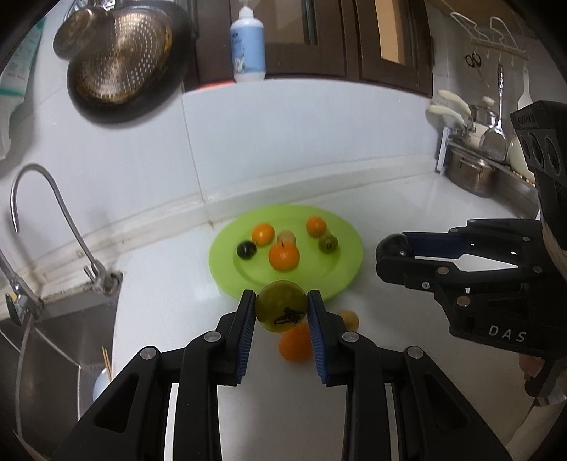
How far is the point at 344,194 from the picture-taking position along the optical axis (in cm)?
46.1

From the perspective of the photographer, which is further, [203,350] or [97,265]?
[97,265]

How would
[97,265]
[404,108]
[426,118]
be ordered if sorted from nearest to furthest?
[97,265], [404,108], [426,118]

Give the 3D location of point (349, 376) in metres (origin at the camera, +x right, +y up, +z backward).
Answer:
(0.025, -0.049, -0.065)

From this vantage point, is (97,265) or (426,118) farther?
(426,118)

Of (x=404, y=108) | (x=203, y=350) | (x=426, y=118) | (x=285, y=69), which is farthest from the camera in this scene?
(x=426, y=118)

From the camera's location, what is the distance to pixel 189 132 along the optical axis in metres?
0.31

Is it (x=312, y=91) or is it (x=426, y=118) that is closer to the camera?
(x=312, y=91)

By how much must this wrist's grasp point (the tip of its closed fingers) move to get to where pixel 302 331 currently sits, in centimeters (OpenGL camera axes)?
(1.9, -4.6, -5.1)

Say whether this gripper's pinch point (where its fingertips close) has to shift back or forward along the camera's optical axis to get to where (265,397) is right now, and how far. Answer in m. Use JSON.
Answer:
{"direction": "forward", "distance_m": 0.034}

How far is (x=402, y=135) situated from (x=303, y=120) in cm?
30.3

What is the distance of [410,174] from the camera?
537 mm

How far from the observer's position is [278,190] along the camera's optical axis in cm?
42.3

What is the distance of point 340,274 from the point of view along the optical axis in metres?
0.26

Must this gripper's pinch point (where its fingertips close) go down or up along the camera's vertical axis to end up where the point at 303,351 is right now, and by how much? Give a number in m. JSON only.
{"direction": "down", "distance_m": 0.063}

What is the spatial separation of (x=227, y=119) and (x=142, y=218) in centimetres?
23.8

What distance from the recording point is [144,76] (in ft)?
0.63

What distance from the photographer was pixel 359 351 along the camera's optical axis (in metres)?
0.07

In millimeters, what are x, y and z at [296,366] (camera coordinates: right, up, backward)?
(15, -124, -189)

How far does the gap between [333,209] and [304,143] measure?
143 mm

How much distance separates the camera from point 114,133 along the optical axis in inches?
9.77

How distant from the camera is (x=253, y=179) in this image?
40.3 cm

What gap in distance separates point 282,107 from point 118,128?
29.1cm

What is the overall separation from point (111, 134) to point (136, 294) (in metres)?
0.27

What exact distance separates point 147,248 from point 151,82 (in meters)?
0.29

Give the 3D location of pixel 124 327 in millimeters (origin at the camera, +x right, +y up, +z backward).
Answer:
(-214, -118, -225)

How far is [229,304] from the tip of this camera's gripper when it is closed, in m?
0.15
